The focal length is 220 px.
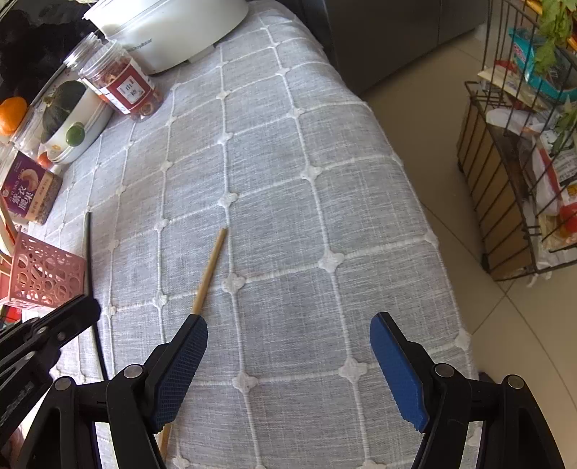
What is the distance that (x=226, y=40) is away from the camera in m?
0.311

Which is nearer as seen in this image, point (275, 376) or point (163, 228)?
point (275, 376)

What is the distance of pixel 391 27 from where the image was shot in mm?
424

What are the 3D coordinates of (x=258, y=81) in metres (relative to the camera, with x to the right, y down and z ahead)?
(-0.035, -0.178, 0.255)

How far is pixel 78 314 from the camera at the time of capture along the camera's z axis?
128mm

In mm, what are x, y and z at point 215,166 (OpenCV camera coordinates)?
(-69, -70, 233)

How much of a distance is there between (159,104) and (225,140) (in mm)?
162

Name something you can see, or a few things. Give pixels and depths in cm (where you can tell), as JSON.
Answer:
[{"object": "pink holder", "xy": [47, 278]}, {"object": "black chopstick", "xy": [88, 253], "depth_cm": 25.5}, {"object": "wooden chopstick", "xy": [209, 271], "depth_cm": 19.7}, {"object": "wire rack", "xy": [512, 180]}]

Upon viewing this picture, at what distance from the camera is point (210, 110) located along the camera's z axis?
0.262m

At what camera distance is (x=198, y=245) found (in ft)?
0.691

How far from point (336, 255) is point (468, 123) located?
398 mm

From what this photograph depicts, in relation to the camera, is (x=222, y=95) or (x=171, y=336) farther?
(x=222, y=95)

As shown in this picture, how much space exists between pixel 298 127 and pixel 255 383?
206 mm

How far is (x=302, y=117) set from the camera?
22.2cm

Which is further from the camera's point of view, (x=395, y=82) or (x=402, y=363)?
(x=395, y=82)

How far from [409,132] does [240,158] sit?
468mm

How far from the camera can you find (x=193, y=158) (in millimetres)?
246

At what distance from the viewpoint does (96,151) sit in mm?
318
